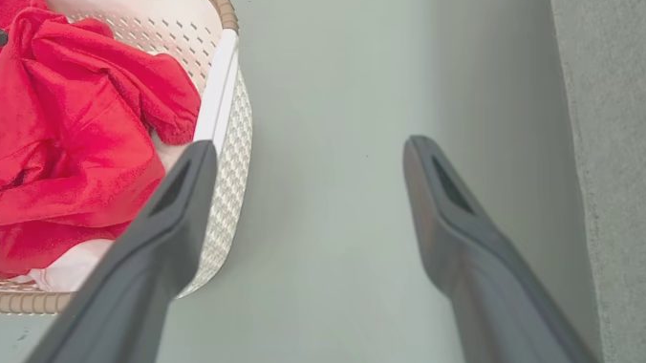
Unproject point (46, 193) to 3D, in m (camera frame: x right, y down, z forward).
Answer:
(-0.189, 0.009, 0.309)

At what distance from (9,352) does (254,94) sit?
29.9 centimetres

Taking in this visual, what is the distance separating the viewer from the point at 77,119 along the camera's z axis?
1.033 feet

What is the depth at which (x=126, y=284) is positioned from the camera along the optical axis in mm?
71

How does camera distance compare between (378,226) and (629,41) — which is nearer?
(629,41)

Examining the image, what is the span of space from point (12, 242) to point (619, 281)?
358 mm

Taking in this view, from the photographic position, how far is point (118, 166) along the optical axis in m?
0.325

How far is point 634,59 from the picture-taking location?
0.657ft

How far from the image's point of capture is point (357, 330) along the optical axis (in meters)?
0.359

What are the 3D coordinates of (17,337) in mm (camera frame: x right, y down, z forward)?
(-248, 128, 373)

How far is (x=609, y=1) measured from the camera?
22.1 centimetres

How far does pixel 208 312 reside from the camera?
0.371m

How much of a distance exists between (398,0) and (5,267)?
41.4cm

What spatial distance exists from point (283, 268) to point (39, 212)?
18.2 cm

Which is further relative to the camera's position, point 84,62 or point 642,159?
point 84,62

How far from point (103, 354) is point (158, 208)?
3.0 cm

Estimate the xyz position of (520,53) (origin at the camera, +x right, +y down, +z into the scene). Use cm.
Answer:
(17.7, -11.5, 42.7)

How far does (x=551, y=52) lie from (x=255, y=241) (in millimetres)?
309

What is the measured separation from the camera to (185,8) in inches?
12.86

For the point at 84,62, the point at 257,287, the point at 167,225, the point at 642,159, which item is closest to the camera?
the point at 167,225

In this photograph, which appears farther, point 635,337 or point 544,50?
point 544,50

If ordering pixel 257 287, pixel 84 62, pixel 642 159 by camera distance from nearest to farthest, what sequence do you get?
pixel 642 159 → pixel 84 62 → pixel 257 287

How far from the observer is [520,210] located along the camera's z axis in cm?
37.9
